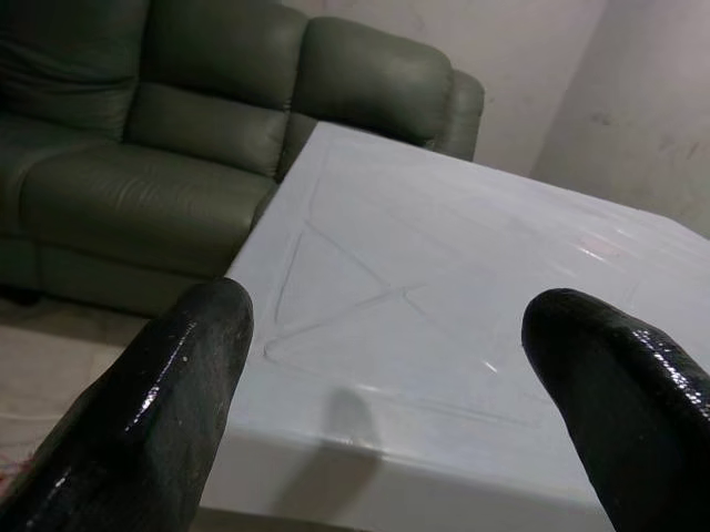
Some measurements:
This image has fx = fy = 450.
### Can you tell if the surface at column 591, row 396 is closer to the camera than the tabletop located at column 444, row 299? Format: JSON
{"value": true}

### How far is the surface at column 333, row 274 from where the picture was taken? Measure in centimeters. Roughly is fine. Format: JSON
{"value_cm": 28}

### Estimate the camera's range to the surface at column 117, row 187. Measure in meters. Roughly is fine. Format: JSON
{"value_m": 1.03}

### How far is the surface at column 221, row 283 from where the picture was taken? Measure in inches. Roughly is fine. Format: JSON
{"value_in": 4}

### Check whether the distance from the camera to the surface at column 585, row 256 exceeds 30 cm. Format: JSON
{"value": true}

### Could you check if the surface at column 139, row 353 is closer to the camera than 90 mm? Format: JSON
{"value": true}

